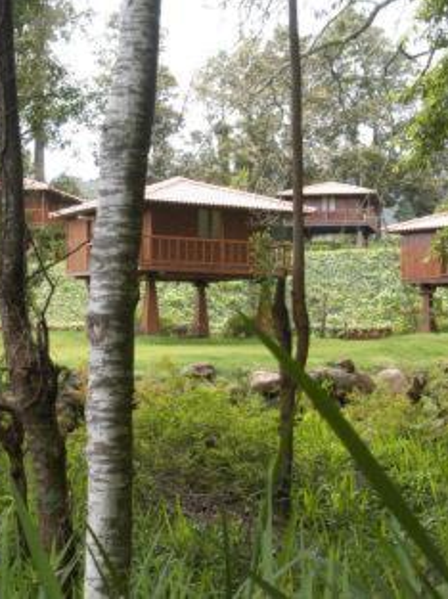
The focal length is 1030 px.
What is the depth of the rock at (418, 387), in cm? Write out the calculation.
Edges: (421, 372), (412, 403)
True size ≈ 41.1 cm
Size in the image = √((421 − 412)² + (403 − 372)²) = 32 px
Distance from the camera = focal length × true size ÷ size in the image = 1030 × 41.1 ÷ 32 = 1322.9 cm
